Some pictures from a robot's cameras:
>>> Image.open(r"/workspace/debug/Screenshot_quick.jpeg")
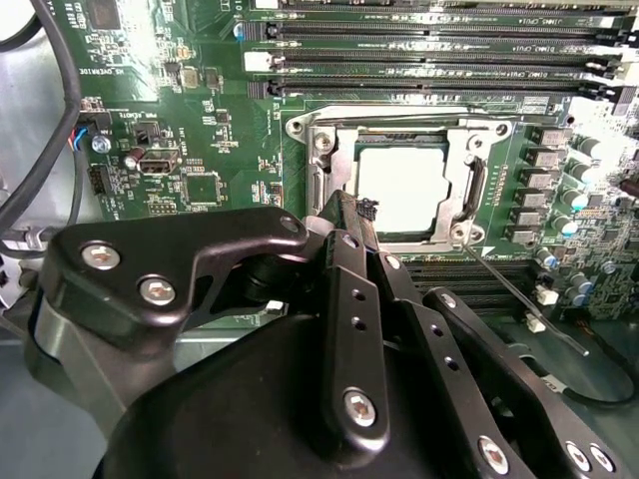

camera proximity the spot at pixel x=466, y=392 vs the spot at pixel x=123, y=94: The spot at pixel x=466, y=392.
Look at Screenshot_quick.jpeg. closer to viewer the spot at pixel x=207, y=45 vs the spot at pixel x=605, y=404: The spot at pixel x=207, y=45.
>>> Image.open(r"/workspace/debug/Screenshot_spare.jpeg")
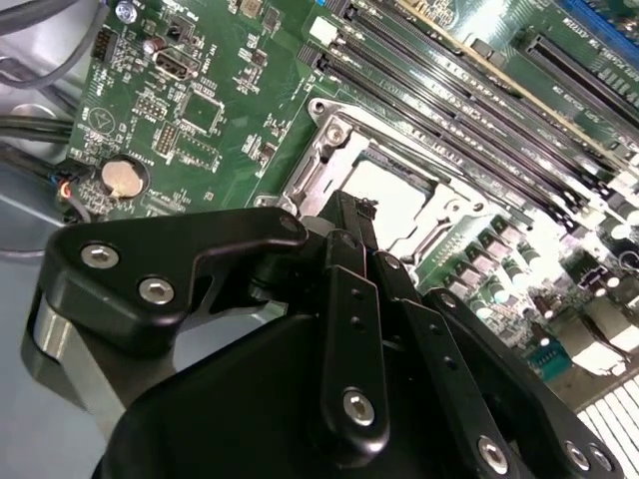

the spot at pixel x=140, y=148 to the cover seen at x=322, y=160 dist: 0.090 m.
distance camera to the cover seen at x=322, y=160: 0.187 m.
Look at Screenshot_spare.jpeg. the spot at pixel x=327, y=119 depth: 0.176 m.
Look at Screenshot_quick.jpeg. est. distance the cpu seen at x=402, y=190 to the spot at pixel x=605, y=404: 0.146 m.
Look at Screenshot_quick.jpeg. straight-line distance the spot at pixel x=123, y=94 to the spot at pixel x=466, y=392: 0.170 m.
